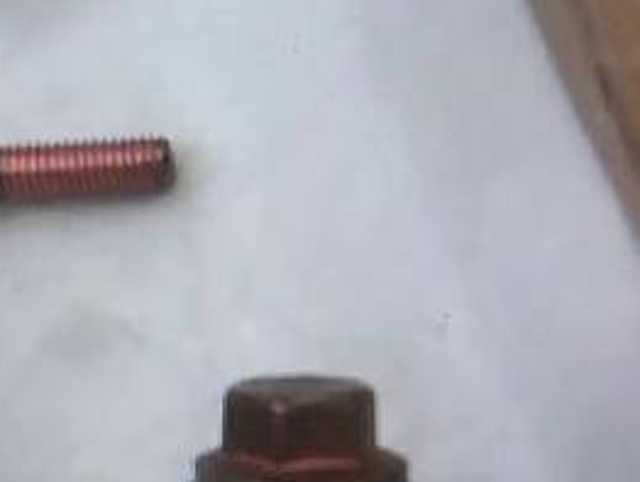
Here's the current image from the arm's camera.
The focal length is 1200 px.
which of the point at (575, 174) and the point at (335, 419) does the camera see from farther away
the point at (575, 174)
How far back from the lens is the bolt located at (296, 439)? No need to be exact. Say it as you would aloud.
one hundred eight millimetres
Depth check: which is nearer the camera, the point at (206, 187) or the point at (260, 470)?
the point at (260, 470)
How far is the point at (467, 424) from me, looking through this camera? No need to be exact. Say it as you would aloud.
one hundred eighty-seven millimetres
